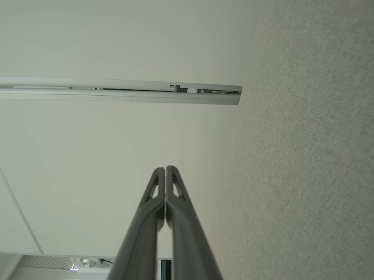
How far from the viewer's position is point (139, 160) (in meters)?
0.760

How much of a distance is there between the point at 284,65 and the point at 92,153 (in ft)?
2.326

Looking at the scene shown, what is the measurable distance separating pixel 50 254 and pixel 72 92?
947 millimetres

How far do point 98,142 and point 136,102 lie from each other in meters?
0.226

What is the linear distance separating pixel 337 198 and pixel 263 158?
0.117 metres

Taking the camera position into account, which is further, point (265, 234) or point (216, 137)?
point (216, 137)

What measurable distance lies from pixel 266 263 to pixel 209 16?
1.932ft

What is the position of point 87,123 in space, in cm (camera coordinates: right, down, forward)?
(-36.5, -6.1, 67.1)

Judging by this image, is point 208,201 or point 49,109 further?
point 208,201

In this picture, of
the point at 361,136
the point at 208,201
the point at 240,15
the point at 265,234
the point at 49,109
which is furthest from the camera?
the point at 208,201

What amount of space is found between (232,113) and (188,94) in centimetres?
16.7

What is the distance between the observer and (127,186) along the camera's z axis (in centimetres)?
81.5

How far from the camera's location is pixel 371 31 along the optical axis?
12.9 centimetres

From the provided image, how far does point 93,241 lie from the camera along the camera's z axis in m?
0.964

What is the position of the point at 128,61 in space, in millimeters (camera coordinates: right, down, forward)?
(-186, -249, 590)

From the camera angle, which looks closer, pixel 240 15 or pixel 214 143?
pixel 240 15

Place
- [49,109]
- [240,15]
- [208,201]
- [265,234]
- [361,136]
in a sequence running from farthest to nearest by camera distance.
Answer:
[208,201]
[49,109]
[240,15]
[265,234]
[361,136]

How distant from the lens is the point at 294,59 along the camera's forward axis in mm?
217

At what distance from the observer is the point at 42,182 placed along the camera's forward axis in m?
0.770

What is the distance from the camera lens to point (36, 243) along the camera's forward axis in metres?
0.934

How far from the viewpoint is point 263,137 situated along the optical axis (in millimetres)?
271

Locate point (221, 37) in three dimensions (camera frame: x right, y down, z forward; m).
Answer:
(0.102, -0.303, 0.581)

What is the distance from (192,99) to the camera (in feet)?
2.179
